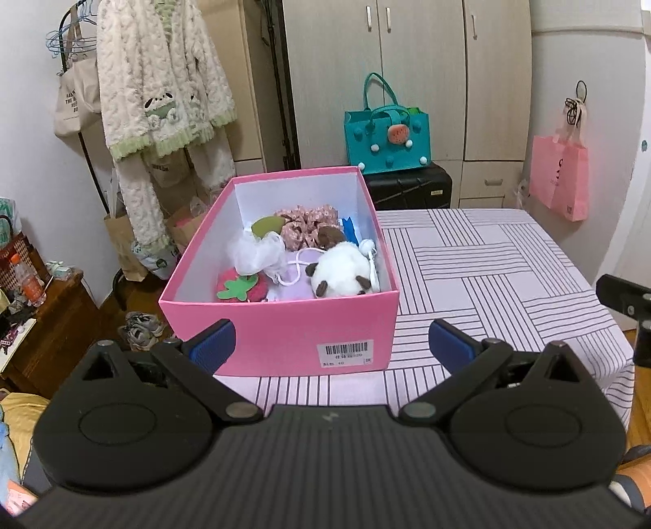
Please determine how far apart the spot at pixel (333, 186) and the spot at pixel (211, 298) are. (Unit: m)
0.250 metres
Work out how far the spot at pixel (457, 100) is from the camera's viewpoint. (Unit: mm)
1029 millimetres
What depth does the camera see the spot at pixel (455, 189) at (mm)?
1265 millimetres
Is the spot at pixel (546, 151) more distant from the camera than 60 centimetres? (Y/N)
Y
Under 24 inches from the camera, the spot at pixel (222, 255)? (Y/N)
Y
